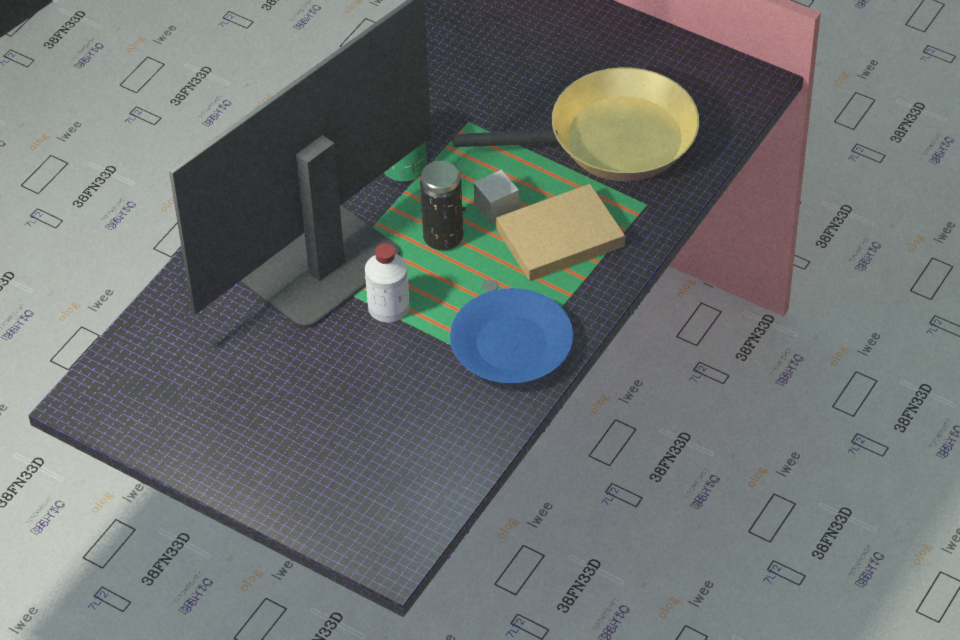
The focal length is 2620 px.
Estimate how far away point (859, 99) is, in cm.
521.1
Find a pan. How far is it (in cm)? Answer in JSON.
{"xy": [613, 124], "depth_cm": 431.5}
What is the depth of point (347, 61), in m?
3.875
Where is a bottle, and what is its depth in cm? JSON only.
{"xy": [387, 285], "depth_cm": 398.9}
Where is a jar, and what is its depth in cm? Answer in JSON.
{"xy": [441, 205], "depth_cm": 406.1}
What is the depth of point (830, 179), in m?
5.073
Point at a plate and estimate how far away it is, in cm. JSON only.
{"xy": [511, 335], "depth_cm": 402.9}
